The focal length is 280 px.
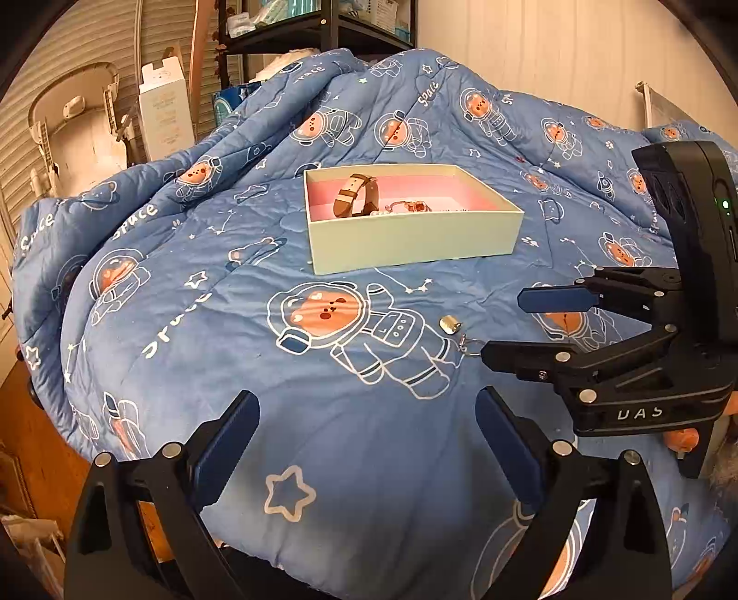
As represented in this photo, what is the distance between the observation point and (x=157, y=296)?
192 millimetres

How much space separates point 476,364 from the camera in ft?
0.53

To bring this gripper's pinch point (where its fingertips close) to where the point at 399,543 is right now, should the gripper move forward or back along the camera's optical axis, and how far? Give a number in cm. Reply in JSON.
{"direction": "back", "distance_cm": 4.1}

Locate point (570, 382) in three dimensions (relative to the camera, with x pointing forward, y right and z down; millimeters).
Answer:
(90, 82, 29)

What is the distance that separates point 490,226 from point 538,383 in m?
0.15

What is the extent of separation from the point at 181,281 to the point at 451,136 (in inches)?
19.83

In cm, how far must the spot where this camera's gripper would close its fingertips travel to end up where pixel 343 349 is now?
4.0

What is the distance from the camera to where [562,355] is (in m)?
0.10

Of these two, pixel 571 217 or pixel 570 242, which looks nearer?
pixel 570 242

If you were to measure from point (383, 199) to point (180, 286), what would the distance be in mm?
258

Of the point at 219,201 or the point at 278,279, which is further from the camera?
the point at 219,201

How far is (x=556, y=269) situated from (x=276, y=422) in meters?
0.29

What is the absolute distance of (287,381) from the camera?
0.15 m

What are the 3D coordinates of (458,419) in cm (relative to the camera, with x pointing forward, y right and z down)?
(13.2, 4.6, 5.5)

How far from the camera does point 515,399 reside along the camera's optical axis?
14.1 cm

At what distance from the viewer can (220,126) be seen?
1.330ft

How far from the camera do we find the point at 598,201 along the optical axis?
0.42 meters

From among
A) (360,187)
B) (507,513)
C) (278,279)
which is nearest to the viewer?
(507,513)

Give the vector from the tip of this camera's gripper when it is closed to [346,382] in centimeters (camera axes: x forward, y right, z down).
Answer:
(1.9, -1.1, 0.4)

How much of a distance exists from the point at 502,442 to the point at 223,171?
447 millimetres

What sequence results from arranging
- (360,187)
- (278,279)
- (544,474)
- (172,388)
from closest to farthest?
1. (544,474)
2. (172,388)
3. (278,279)
4. (360,187)

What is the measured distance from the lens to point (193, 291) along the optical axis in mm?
201

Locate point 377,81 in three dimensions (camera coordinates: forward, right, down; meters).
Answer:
(0.365, 0.015, -0.392)

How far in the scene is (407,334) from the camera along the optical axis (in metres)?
0.18

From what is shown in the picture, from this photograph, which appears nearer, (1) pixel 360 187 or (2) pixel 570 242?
(1) pixel 360 187

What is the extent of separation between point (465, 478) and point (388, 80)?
1.787 ft

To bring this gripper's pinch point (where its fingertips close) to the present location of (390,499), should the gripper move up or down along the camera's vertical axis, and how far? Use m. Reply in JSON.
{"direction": "down", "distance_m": 0.048}
